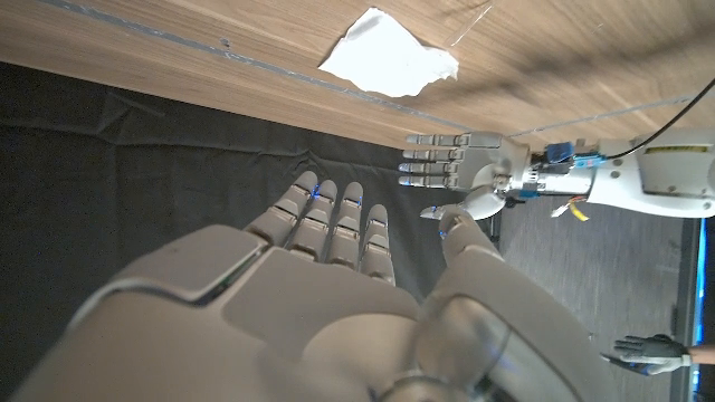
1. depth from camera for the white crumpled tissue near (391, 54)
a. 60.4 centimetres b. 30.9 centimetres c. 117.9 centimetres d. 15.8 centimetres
b.
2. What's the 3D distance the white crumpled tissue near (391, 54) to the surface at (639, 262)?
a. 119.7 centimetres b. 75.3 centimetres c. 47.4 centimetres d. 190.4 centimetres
d.
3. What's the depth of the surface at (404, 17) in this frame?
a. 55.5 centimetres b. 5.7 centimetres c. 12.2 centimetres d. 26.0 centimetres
d.
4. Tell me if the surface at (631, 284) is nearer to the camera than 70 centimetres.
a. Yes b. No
b.
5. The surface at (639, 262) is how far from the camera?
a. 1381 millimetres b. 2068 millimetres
a.
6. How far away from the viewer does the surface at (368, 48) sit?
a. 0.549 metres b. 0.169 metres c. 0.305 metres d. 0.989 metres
c.
